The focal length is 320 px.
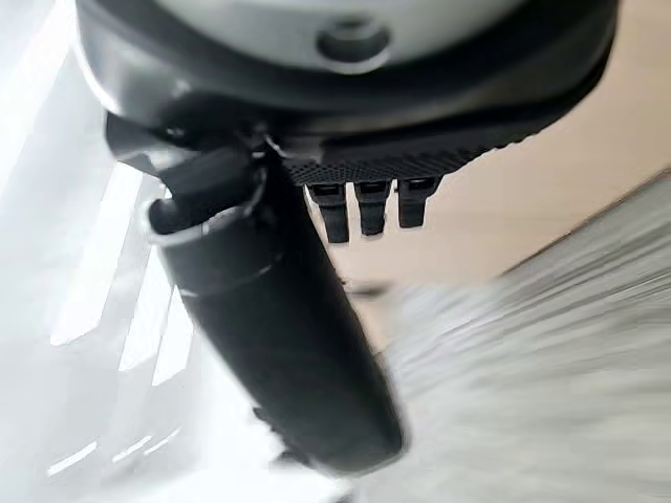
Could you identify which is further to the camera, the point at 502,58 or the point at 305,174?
the point at 305,174

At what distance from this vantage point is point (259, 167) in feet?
0.205

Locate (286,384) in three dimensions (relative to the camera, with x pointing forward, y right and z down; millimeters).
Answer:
(76, -11, 29)

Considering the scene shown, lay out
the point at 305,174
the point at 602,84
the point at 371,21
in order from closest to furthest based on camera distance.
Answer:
the point at 371,21 < the point at 305,174 < the point at 602,84

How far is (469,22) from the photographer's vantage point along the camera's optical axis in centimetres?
4.6

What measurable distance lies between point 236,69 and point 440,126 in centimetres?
3.6

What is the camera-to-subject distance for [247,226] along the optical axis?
6.2cm

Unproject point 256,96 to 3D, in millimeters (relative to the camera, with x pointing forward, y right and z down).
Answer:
(53, -13, -27)

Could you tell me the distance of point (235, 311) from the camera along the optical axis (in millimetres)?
67

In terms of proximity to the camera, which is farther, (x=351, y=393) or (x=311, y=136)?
(x=351, y=393)

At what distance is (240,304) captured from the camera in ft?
0.217

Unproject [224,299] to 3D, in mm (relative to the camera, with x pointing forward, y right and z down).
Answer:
(66, -22, 8)

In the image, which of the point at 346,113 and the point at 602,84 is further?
the point at 602,84

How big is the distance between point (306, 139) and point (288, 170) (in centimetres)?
1.3

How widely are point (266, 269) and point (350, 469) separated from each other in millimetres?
59

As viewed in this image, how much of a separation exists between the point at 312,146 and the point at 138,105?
3.0 centimetres

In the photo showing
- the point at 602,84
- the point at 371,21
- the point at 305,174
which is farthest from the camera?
the point at 602,84

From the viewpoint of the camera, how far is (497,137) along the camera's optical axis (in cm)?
6.3

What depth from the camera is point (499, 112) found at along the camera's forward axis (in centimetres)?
5.7

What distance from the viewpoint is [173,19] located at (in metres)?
0.046

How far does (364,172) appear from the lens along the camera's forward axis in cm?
7.8

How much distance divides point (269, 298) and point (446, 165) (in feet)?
0.164

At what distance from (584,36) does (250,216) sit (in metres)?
0.062
